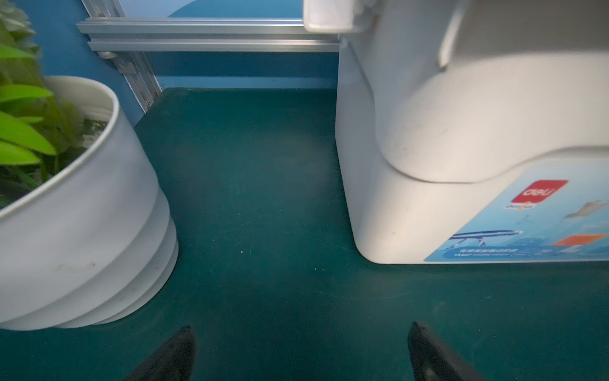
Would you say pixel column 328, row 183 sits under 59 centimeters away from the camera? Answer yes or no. Yes.
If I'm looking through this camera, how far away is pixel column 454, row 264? 18.1 centimeters.
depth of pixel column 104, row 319 14.1 centimeters.
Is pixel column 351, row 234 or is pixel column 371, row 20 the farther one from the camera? Pixel column 351, row 234.
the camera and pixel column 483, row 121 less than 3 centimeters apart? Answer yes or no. No.
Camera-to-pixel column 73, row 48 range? 28.2 centimeters.
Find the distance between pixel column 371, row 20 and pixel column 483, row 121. 6.6 centimeters.
